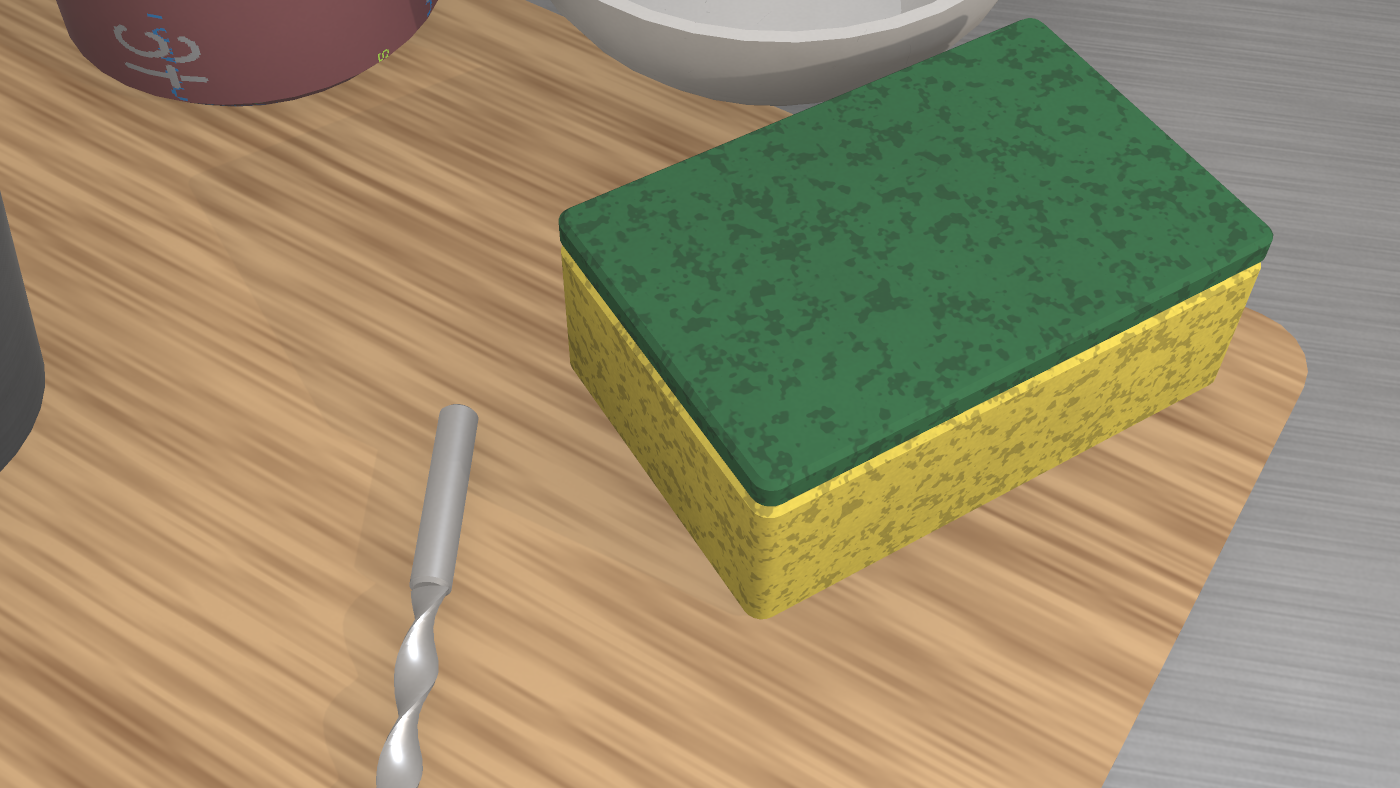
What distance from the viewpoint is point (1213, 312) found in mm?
273

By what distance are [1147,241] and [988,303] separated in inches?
1.18

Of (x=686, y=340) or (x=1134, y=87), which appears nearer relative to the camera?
(x=686, y=340)

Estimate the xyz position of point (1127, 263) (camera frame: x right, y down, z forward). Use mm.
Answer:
(68, -21, 261)

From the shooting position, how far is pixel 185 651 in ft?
0.858

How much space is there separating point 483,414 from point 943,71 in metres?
0.100

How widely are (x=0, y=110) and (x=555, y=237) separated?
4.72 inches

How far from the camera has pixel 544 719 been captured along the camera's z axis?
0.255 metres

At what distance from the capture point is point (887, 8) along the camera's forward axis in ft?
1.159

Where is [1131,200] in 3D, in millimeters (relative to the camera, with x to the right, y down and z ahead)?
(70, -32, 270)

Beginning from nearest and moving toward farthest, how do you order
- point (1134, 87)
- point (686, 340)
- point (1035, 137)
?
point (686, 340) → point (1035, 137) → point (1134, 87)

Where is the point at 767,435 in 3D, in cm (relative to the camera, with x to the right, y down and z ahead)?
(1.0, 0.6, 24.0)

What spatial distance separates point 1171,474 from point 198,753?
6.52 inches

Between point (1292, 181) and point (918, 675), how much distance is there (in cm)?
13.9

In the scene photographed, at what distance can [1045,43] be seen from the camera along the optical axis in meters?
0.293

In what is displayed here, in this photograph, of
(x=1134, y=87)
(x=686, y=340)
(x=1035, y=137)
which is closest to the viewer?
(x=686, y=340)

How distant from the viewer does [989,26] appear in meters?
0.357

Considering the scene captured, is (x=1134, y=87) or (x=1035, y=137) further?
(x=1134, y=87)

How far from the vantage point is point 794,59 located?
29.9 centimetres

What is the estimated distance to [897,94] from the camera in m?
0.285

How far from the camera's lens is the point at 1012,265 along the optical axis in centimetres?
26.1

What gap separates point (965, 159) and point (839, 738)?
9.7cm

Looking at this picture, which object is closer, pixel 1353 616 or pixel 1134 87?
pixel 1353 616
